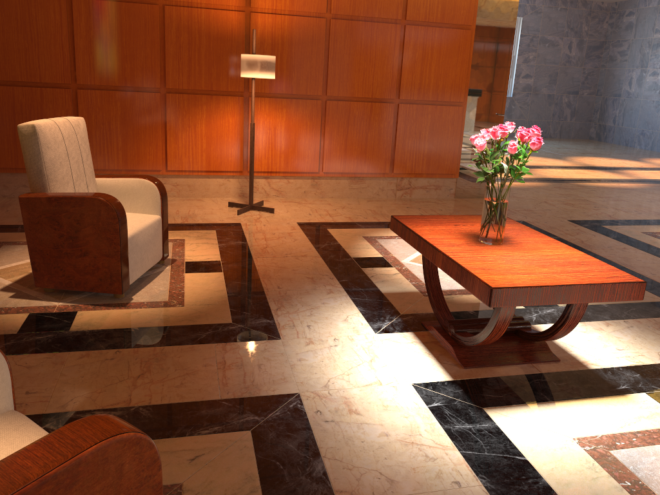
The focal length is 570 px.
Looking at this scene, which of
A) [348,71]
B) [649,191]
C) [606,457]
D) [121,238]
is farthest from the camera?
[649,191]

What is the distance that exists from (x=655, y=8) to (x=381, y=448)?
1450 cm

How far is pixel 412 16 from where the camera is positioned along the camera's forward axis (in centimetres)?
590

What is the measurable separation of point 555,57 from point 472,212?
10.5 metres

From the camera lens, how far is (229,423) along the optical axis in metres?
2.17

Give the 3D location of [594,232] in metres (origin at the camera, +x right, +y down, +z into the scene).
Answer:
(2.49, 0.08, 5.37)

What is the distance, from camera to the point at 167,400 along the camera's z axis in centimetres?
230

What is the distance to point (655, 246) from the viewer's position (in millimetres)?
5015

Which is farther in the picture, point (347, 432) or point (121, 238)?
point (121, 238)

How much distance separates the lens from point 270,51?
18.6 feet

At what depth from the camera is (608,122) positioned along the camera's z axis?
1469 cm

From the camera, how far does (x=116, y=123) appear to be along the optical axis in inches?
216

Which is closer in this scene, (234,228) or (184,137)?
(234,228)

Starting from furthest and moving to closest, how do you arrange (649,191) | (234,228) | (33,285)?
(649,191) → (234,228) → (33,285)

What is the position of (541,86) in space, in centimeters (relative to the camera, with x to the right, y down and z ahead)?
(544, -356, 1467)

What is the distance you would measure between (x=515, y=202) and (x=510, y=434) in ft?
15.4

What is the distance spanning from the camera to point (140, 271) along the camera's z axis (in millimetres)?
3428

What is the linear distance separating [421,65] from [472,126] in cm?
94

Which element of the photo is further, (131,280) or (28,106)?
(28,106)

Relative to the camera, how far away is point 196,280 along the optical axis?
362cm

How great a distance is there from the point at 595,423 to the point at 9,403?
2.10 meters

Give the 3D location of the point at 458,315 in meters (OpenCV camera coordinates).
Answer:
(0.74, 0.52, 3.29)

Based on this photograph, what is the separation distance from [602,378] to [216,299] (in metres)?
2.06
